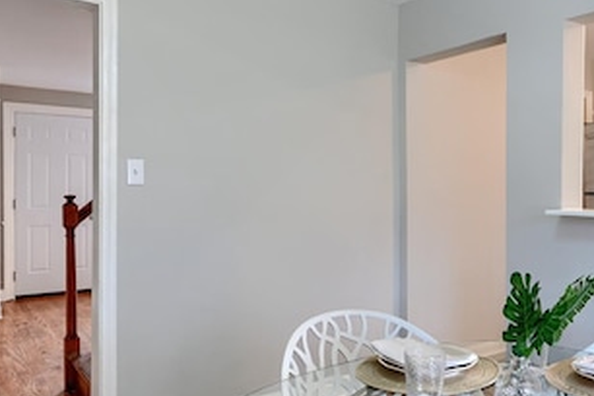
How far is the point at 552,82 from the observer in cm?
243

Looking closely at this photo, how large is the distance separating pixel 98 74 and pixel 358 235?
154cm

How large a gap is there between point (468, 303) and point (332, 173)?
136 centimetres

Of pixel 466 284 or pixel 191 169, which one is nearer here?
pixel 191 169

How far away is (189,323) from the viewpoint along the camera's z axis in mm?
2889

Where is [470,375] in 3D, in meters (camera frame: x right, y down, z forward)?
(0.45, 0.46, 1.42)

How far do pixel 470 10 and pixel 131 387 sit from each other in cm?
245

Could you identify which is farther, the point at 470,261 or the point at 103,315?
the point at 470,261

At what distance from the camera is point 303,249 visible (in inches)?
125

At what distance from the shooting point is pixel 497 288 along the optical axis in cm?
392

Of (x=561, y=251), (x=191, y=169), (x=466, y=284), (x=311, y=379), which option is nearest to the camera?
(x=311, y=379)

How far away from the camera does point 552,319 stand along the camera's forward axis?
971 mm

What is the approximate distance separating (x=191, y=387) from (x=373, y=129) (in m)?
1.68

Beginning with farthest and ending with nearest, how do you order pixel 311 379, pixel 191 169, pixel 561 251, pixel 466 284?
1. pixel 466 284
2. pixel 191 169
3. pixel 561 251
4. pixel 311 379

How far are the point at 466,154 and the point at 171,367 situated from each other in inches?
85.0

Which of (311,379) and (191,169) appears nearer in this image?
(311,379)

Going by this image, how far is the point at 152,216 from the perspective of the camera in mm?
2804

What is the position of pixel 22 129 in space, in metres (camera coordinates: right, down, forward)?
(-2.85, -0.74, 6.93)

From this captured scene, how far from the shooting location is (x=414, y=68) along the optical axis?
3.42 meters

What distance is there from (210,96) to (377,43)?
1.08m

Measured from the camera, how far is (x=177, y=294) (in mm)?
2861

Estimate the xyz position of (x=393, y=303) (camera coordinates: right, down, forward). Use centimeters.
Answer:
(60, 65, 347)

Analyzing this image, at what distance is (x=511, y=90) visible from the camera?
266 centimetres
